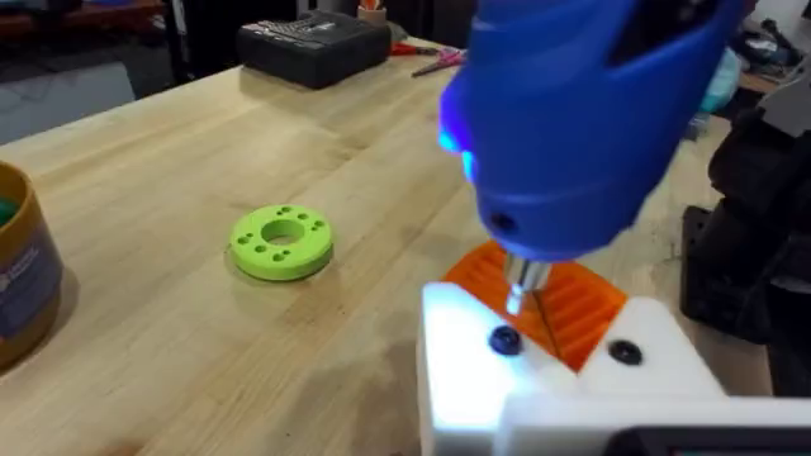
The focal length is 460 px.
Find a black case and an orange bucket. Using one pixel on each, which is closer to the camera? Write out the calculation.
Black case: pixel (314, 46), depth ~ 70.0 cm
Orange bucket: pixel (19, 272), depth ~ 27.9 cm
Comparison: 27.9 < 70.0
Answer: orange bucket
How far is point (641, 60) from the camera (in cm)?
9.4
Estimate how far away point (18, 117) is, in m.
1.25
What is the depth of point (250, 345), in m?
0.34
